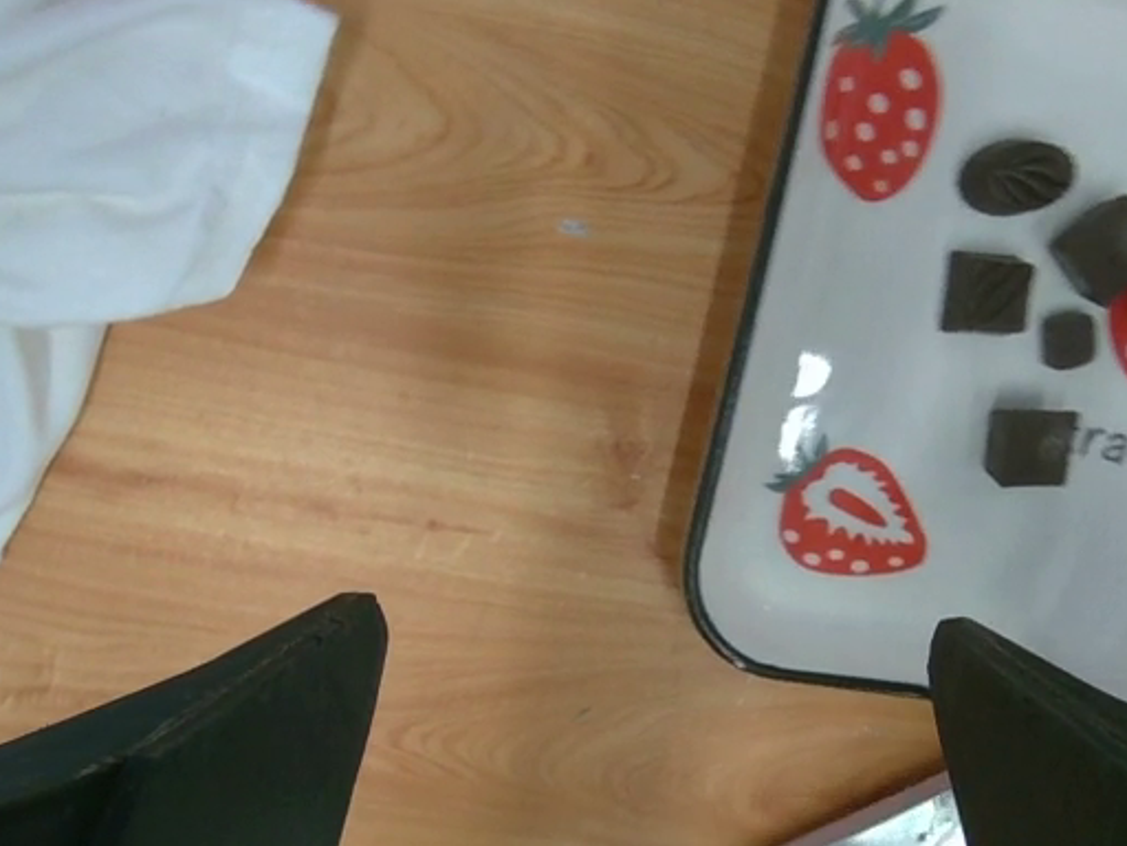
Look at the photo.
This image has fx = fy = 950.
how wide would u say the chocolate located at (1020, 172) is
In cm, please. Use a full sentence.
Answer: In reality, the chocolate located at (1020, 172) is 2.2 cm wide.
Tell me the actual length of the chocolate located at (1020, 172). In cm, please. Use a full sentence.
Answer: Judging from the image, the chocolate located at (1020, 172) is about 3.5 cm long.
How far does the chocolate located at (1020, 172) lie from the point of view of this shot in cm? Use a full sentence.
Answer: The distance from the camera to the chocolate located at (1020, 172) is 30.1 cm.
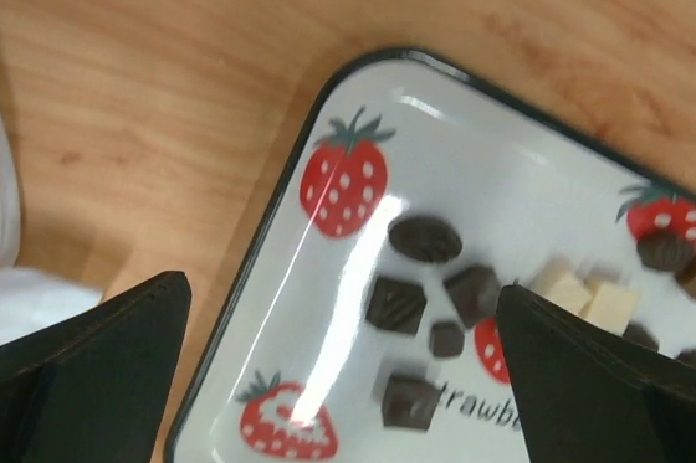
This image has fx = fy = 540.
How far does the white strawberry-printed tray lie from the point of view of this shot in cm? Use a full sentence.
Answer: The distance from the camera to the white strawberry-printed tray is 26.9 cm.
